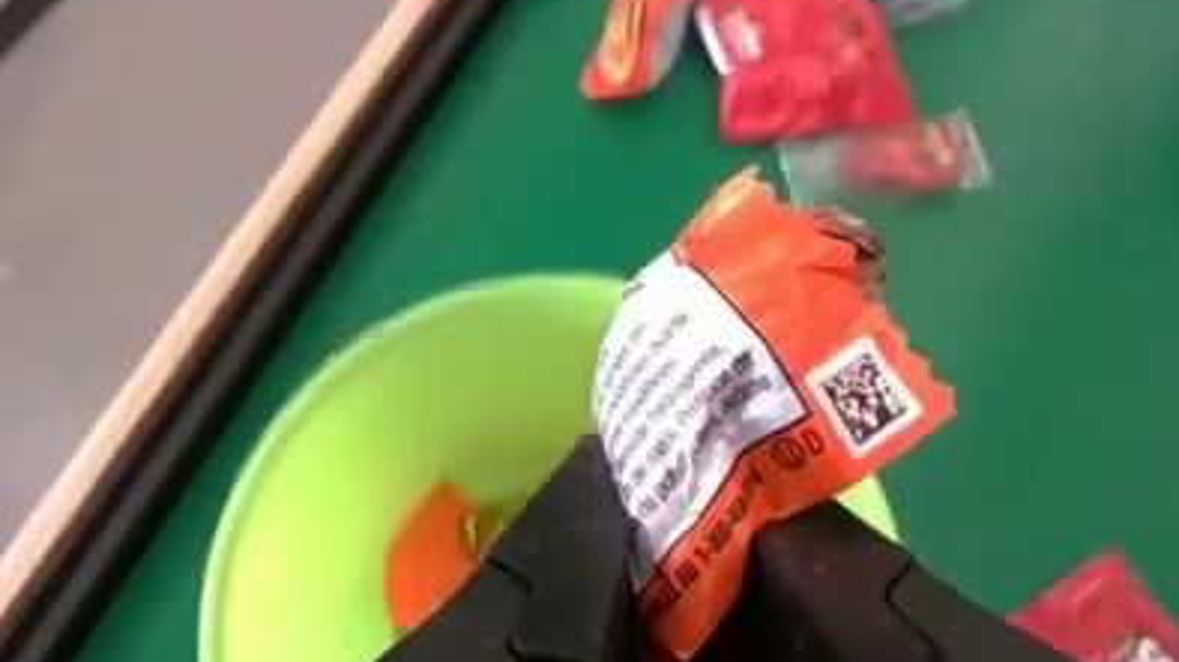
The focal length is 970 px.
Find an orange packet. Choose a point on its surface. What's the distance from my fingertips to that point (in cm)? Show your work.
Where the fingertips would meet: pixel (673, 482), depth ≈ 11.0 cm
Orange packet: pixel (770, 390), depth ≈ 8.1 cm
Ahead = object depth - fingertip depth = 8.1 - 11.0 = -2.9 cm
Right of the fingertips ≈ 0.5 cm
Down from the fingertips ≈ -1.3 cm
Distance = sqrt(ahead^2 + right^2 + down^2) = sqrt((-2.9)^2 + 0.5^2 + (-1.3)^2) = 3.2 cm
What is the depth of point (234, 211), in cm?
135.7
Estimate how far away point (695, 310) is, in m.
0.085
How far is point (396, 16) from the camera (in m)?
0.414
